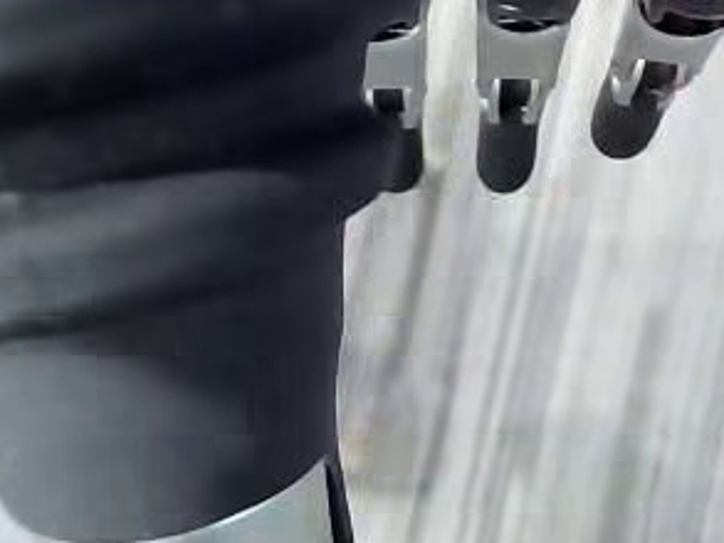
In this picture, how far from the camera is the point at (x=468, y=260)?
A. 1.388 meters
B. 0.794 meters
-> B.
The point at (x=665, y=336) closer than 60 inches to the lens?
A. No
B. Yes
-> B.
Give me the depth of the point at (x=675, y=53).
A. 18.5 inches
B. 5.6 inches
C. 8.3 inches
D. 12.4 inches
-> B.
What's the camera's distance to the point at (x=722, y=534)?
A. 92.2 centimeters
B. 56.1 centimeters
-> B.
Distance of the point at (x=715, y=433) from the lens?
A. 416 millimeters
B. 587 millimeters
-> B.
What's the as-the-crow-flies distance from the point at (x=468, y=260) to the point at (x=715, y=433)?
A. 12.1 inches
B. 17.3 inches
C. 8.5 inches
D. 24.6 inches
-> A.
